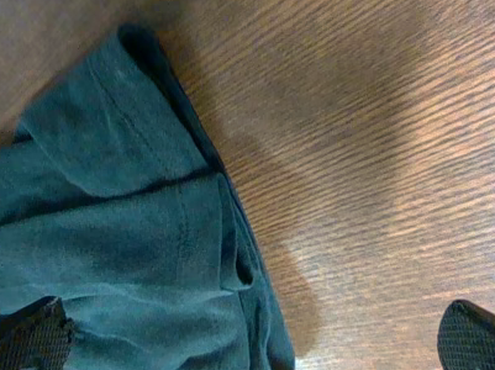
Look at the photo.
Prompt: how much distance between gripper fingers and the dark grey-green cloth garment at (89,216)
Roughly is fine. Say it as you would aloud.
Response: Fourteen centimetres.

